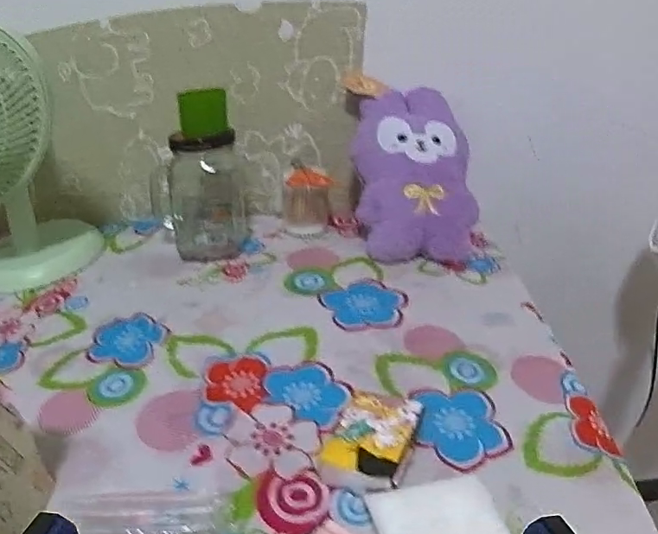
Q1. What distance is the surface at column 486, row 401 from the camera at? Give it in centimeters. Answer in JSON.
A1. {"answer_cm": 38.4}

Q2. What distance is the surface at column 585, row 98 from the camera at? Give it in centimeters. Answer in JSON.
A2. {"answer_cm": 65.7}

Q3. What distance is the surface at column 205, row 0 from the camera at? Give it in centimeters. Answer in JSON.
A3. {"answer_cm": 58.9}

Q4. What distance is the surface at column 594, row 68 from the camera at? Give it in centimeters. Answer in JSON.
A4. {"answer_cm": 63.7}

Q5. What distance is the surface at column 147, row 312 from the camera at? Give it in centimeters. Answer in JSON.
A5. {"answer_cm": 49.2}

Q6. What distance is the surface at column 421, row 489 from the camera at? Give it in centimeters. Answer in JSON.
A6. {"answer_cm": 28.1}

